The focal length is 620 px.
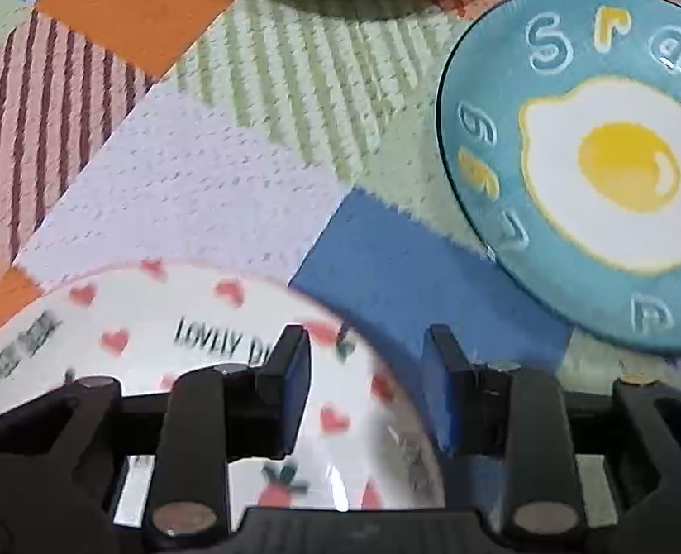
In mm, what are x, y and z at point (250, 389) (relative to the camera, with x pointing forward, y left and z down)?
(106, 16, 20)

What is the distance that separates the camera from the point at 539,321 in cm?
25.6

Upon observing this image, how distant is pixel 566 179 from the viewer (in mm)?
273

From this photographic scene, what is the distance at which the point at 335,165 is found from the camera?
28.7 cm

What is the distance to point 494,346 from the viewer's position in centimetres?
25.3

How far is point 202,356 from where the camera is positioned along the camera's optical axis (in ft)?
0.809

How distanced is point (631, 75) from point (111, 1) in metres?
0.308

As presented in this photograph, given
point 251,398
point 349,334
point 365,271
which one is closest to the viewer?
point 251,398

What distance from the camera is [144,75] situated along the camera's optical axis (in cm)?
31.1

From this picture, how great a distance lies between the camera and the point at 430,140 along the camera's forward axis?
28.9 cm

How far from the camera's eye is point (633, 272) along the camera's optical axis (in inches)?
9.98

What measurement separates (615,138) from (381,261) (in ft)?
0.436

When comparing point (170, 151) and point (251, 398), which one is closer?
point (251, 398)

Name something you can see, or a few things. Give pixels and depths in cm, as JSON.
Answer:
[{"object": "checked tablecloth", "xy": [205, 149], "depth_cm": 29.3}, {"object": "teal fried-egg plate", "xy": [629, 169], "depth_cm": 27.2}, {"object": "heart-and-rabbit plate", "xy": [178, 346], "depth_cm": 24.5}]

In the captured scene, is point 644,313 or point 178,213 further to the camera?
point 178,213

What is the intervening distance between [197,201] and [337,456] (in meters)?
0.134

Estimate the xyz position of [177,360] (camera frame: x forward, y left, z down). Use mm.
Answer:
(247, 67, 35)
